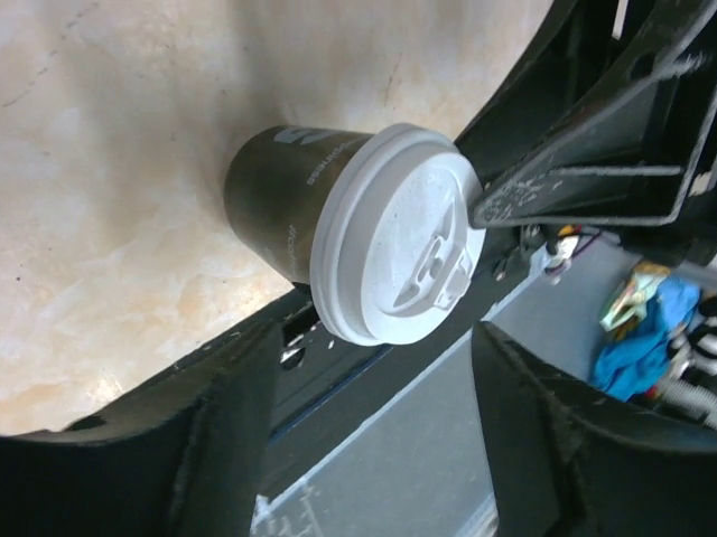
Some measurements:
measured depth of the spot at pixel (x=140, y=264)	22 cm
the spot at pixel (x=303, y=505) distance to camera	37 cm
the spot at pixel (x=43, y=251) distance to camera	19 cm
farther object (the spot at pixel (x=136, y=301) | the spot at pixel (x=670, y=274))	the spot at pixel (x=670, y=274)
